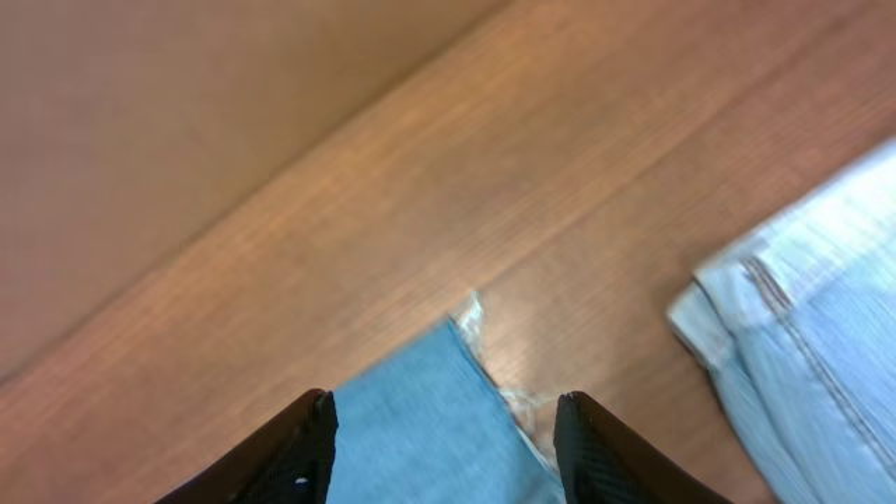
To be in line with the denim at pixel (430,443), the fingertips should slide 9 millimetres left.
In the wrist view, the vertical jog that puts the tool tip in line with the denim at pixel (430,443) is 148 millimetres down.
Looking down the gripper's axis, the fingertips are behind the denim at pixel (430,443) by 128 millimetres.
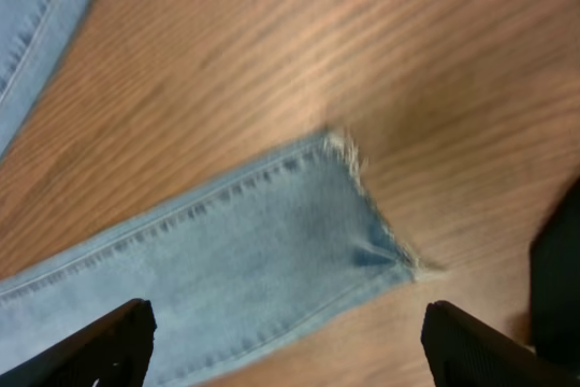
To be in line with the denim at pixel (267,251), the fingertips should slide 17 millimetres left.
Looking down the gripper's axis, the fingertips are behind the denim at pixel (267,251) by 158 millimetres.
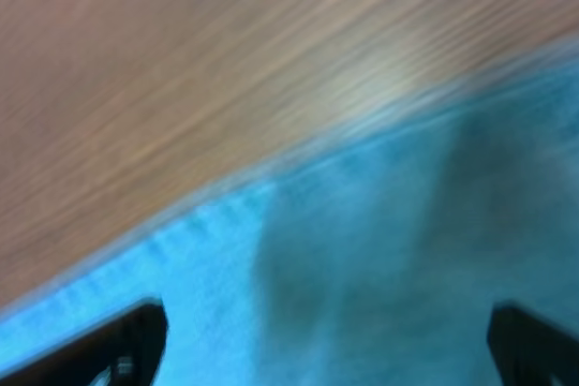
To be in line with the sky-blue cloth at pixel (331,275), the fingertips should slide 2 millimetres right.
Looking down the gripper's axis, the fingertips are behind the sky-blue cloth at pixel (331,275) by 40 millimetres.
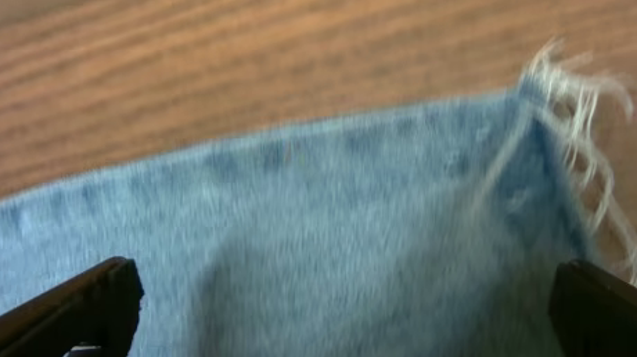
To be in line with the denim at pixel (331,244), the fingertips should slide 4 millimetres left.
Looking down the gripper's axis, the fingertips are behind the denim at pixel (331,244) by 26 millimetres.
